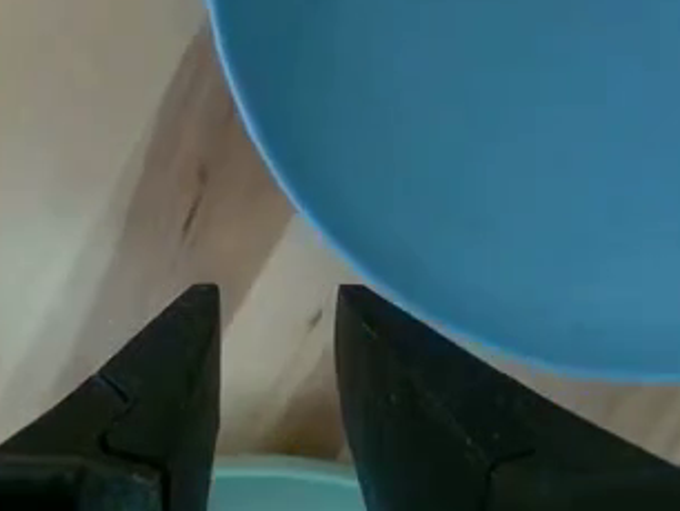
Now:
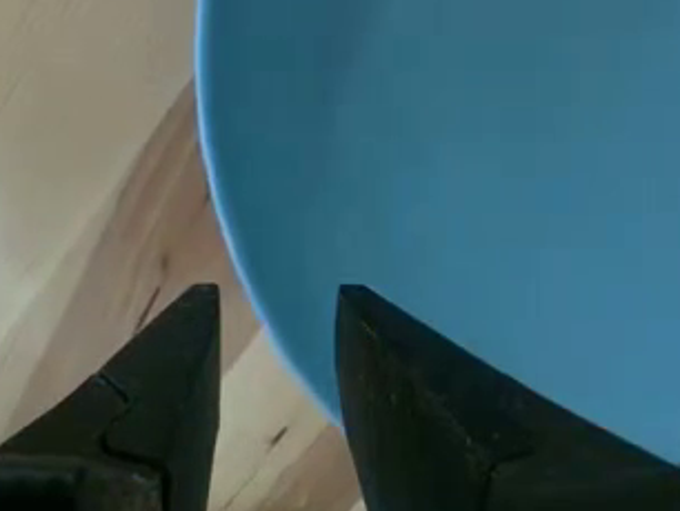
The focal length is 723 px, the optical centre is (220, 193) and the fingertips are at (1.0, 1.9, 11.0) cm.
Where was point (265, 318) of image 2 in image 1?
[299, 204]
